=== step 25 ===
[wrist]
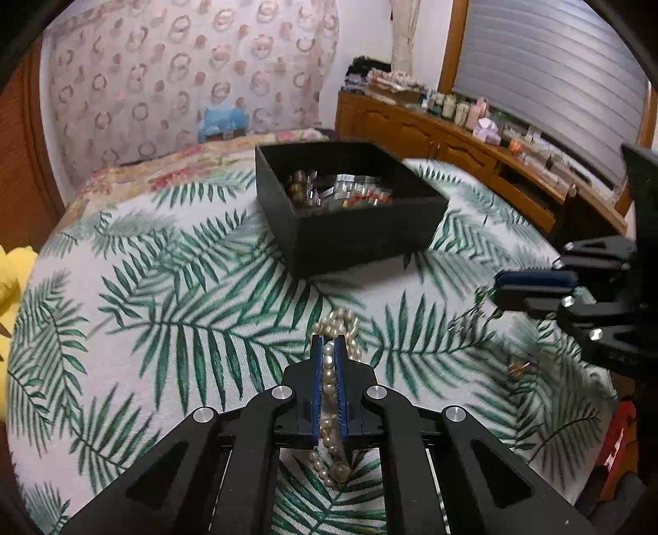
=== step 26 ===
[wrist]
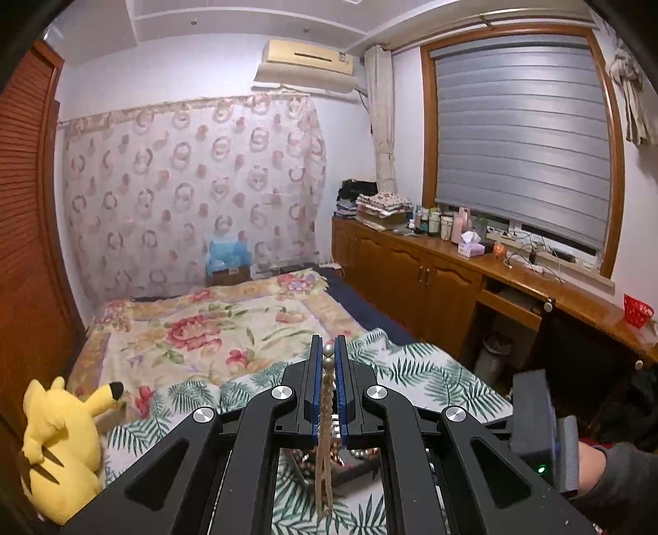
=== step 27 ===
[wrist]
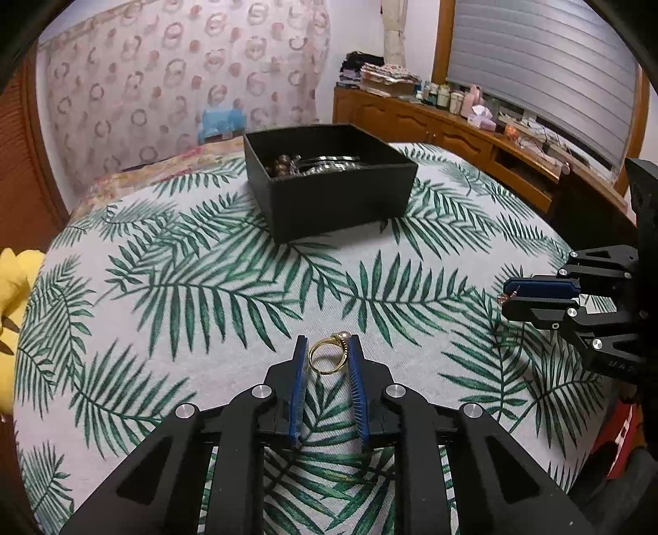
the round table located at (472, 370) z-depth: 13.5 centimeters
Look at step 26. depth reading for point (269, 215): 204.8 centimeters
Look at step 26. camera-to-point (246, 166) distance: 181.9 centimeters
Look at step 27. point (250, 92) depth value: 151.0 centimeters
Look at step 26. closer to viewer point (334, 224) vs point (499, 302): Point (499, 302)
